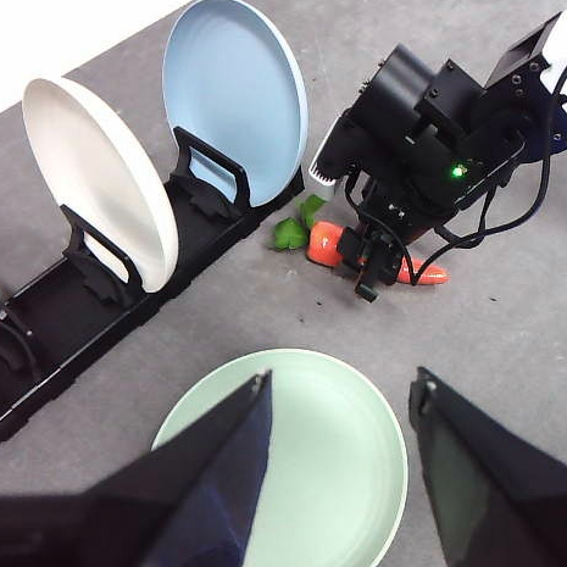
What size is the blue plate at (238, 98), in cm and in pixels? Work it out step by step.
Actual size: about 18.2 cm
Edge pixels: (170, 31), (303, 151)
Apparent size = sqrt((303 - 170)^2 + (151 - 31)^2) = 179 px
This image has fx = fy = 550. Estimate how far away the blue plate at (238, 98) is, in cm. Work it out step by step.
Distance from the camera = focal length * actual size / apparent size = 550 * 18.2 / 179 = 55.9 cm
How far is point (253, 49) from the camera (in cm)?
52.7
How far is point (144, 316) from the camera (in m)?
0.535
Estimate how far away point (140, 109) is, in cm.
71.7
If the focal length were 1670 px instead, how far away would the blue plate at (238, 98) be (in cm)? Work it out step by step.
Distance from the camera = focal length * actual size / apparent size = 1670 * 18.2 / 179 = 169.8 cm
